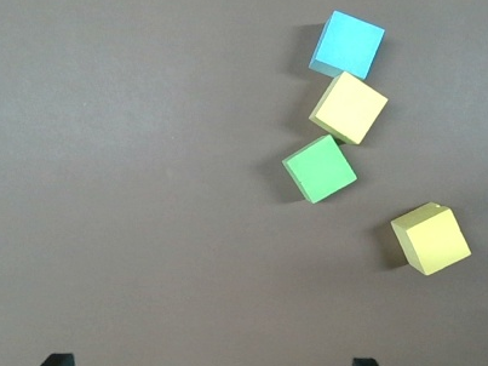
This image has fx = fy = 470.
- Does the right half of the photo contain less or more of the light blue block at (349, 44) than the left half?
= more
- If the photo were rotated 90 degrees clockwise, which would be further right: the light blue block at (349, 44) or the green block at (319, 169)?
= the light blue block
